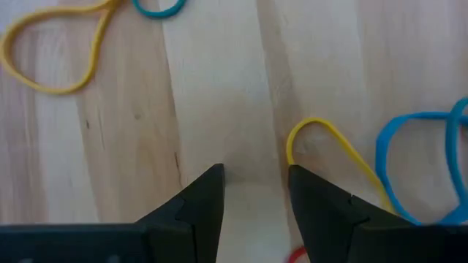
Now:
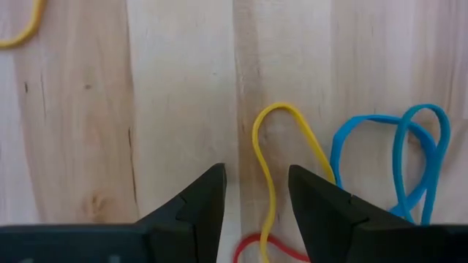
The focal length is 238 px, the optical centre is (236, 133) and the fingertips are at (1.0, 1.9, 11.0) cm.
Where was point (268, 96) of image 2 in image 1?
[303, 108]
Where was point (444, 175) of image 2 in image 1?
out of view
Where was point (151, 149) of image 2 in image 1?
[197, 168]
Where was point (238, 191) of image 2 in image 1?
[283, 204]
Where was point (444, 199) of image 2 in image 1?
out of view
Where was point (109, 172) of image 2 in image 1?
[160, 190]
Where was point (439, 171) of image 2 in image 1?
out of view
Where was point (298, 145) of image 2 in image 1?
[336, 152]
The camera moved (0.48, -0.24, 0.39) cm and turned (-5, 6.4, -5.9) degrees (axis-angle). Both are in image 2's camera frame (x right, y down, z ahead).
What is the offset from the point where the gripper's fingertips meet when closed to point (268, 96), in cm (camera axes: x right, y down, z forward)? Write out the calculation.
Match in image 1: (303, 108)
Lens distortion: small
Without the rotation = (303, 108) rotated by (5, -6.4, 5.9) degrees = (279, 93)
Parallax in x = 279 − 268 = 11 px
Pixels from centre = 279 − 236 = 43 px
Depth = (focal length × move right − pixels from centre × move ahead) ÷ parallax = (238 × 0.48 − 43 × 0.39) ÷ 11 = (114.24 − 16.77) ÷ 11 = 97.47 ÷ 11 = 8.9 cm
Right of the camera = (x − centre x) × depth ÷ focal length = (268 − 236) × 8.9 ÷ 238 = 1.2 cm
Down from the camera = (y − centre y) × depth ÷ focal length = (96 − 133) × 8.9 ÷ 238 = -1.4 cm
From the fingertips = (right, down, depth) − fingertips = (1.2, -1.4, 8.9) − (1.0, 1.9, 11.0) = (0.2, -3.3, -2.1) cm
Between the fingers? no
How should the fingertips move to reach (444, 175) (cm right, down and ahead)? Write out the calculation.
Match in image 1: out of view, so can't triangulate
Depth ≈ 11.2 cm
Right of the camera ≈ 10.0 cm
Down from the camera ≈ 2.0 cm
From the fingertips = (right, down, depth) − fingertips = (10.0, 2.0, 11.2) − (1.0, 1.9, 11.0) = (9.0, 0.1, 0.2) cm
Between the fingers? no
